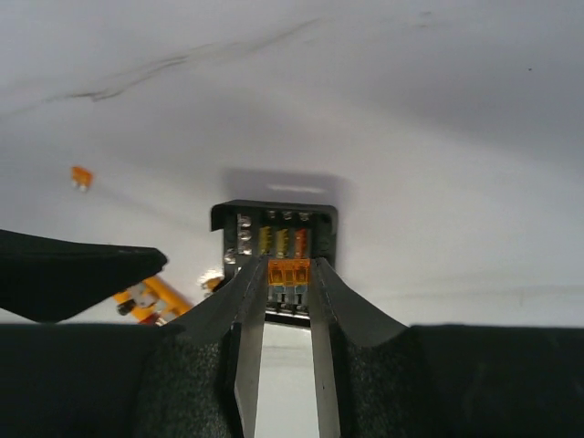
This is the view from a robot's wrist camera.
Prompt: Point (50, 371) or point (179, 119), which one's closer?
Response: point (50, 371)

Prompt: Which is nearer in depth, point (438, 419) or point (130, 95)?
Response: point (438, 419)

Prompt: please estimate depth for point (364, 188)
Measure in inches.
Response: 10.1 inches

